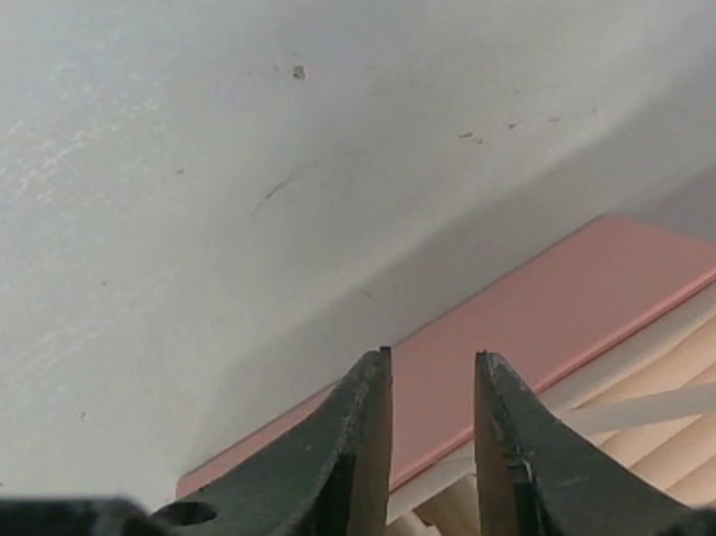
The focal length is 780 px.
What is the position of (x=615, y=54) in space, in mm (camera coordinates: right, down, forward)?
(86, -72, 255)

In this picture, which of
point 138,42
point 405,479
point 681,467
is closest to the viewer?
point 405,479

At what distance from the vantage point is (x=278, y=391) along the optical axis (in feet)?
0.849

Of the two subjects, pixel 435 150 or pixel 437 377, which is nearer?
pixel 437 377

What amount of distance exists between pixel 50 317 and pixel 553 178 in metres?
0.165

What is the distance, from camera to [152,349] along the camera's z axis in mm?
250

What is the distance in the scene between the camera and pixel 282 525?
0.070 metres

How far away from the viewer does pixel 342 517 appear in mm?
75

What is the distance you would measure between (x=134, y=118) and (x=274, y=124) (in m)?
0.040

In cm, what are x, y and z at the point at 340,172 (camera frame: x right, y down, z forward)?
(-0.5, -3.0, 24.9)

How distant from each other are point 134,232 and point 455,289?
0.339 ft

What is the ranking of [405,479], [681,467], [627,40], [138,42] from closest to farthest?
1. [405,479]
2. [681,467]
3. [138,42]
4. [627,40]

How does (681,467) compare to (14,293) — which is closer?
(681,467)

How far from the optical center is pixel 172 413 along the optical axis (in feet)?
0.837

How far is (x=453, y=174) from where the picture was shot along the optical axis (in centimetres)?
25.4

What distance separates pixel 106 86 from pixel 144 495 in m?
0.128

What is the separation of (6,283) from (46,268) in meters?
0.012

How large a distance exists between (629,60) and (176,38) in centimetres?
14.6

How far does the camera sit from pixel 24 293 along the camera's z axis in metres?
0.241

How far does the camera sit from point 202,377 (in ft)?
0.834

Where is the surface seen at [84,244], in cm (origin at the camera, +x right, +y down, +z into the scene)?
(-8.1, -0.7, 24.1)

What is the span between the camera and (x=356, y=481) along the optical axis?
87mm

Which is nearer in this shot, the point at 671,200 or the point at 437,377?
the point at 437,377
